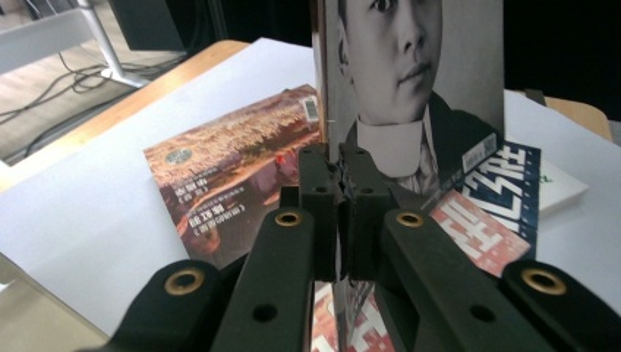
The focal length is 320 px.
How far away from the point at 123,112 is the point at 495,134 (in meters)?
0.45

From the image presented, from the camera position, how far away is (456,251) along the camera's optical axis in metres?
0.07

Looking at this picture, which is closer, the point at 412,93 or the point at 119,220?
the point at 412,93

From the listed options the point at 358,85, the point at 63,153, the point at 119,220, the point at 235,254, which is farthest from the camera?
the point at 63,153

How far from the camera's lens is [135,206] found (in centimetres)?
28.2

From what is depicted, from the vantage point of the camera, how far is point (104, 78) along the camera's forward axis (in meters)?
1.89

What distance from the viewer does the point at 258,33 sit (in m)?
1.58

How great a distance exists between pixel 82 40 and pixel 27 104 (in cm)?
48.0

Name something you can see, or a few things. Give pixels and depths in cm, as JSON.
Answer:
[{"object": "reddish cover", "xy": [233, 169], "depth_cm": 26.4}]

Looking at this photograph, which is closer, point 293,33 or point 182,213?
point 182,213

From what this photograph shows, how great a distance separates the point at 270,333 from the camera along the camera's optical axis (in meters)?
0.05

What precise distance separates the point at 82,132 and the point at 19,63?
1.56 m

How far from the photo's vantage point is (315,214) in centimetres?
8.5

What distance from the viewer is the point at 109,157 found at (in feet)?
1.09

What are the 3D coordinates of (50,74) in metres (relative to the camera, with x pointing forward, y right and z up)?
(1.965, -1.618, 0.633)

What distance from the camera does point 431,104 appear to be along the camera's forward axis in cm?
18.6

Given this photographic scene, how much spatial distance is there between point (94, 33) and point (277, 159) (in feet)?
6.31

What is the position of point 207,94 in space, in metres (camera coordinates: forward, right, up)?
(0.416, -0.135, 0.106)
